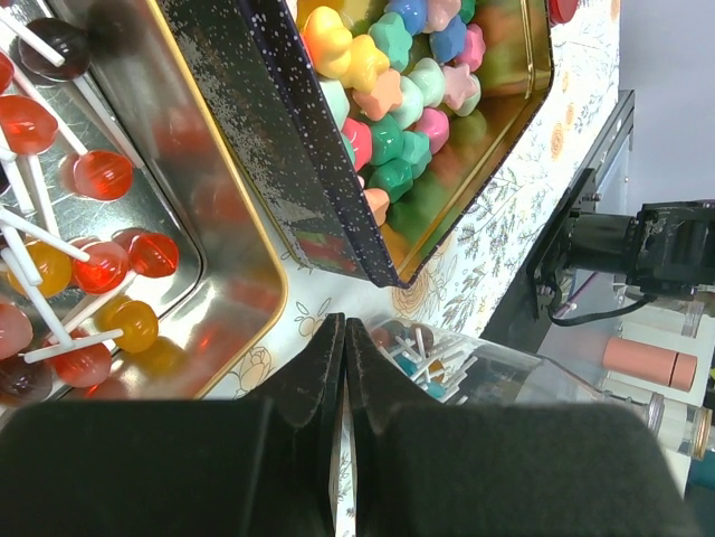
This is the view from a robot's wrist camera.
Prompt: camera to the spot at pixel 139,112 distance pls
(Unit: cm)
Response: 11.7 cm

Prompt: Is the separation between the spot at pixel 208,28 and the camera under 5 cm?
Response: No

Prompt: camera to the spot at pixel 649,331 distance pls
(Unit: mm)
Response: 805 mm

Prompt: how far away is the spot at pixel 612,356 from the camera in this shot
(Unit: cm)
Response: 79.3 cm

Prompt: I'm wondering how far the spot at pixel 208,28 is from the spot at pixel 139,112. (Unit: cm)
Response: 2.9 cm

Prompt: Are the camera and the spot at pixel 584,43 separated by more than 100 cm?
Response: No

